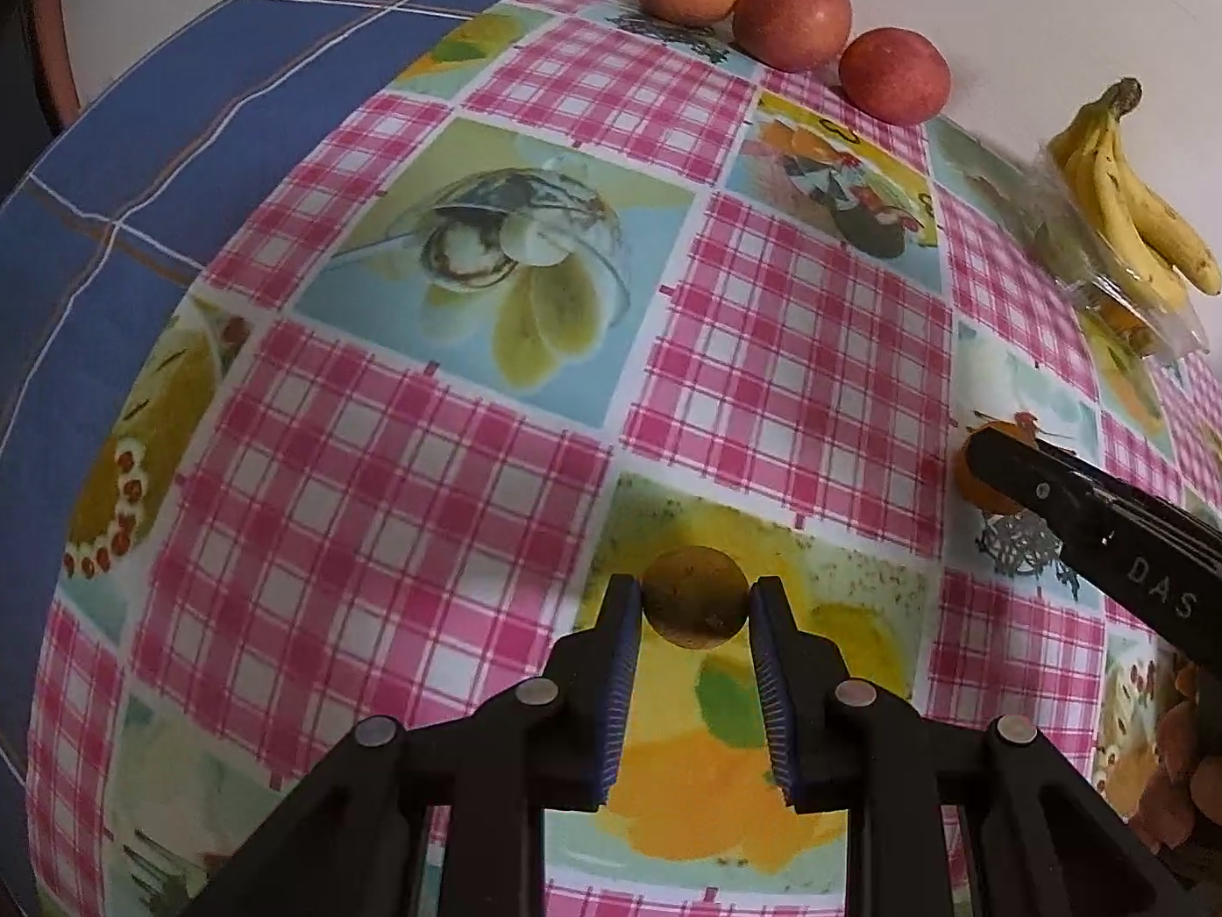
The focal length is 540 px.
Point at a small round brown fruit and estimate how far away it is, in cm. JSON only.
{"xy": [695, 611], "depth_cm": 11.6}
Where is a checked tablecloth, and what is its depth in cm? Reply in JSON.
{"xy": [345, 498], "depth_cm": 12.4}
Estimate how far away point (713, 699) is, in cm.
13.6
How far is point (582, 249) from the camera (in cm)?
17.7
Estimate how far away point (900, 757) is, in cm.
6.0
